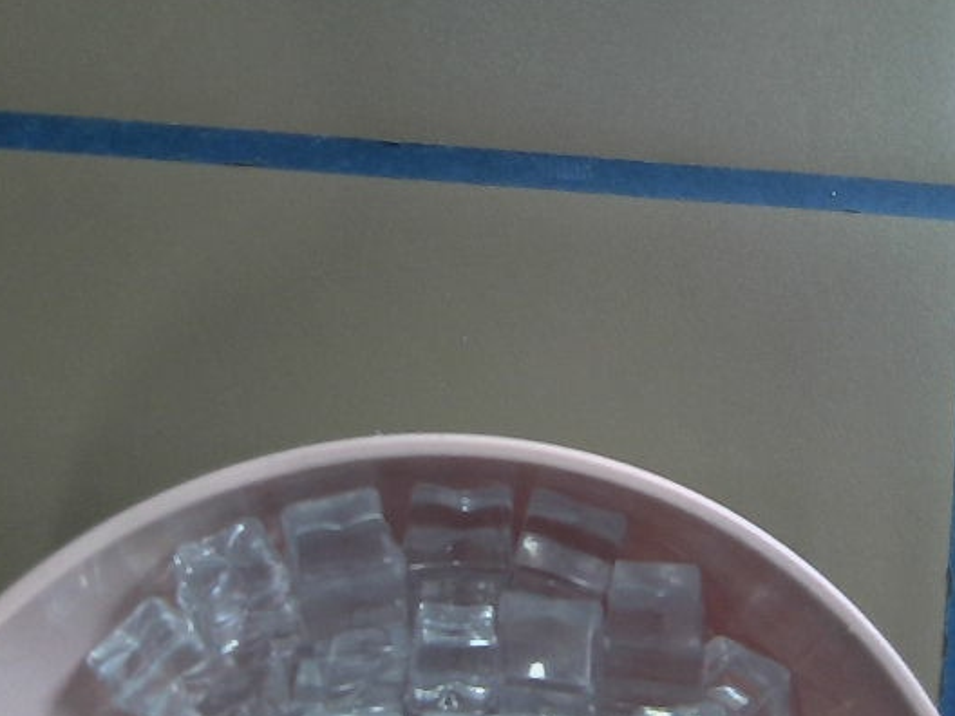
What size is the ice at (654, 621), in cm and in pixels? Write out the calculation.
Actual size: about 3.1 cm
Edges: (651, 703), (657, 562)
Size in pixels = sqrt((657 - 651)^2 + (703 - 562)^2) = 141 px
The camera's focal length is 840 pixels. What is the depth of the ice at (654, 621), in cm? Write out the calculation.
Distance = focal length * actual size / size in pixels = 840 * 3.1 / 141 = 18.5 cm
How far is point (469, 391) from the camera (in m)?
0.233
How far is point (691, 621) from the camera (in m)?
0.187
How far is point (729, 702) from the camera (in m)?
0.186
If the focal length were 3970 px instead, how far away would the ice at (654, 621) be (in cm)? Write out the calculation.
Distance = focal length * actual size / size in pixels = 3970 * 3.1 / 141 = 87.3 cm
